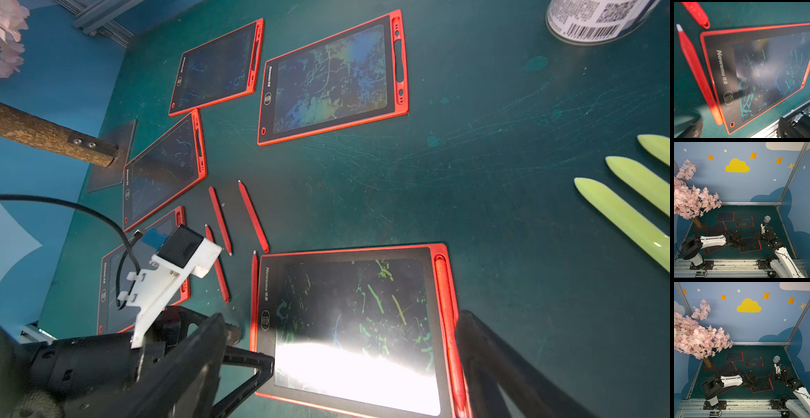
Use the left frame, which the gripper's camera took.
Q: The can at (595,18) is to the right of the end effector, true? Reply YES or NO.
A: YES.
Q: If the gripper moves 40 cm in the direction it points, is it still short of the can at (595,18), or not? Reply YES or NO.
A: NO.
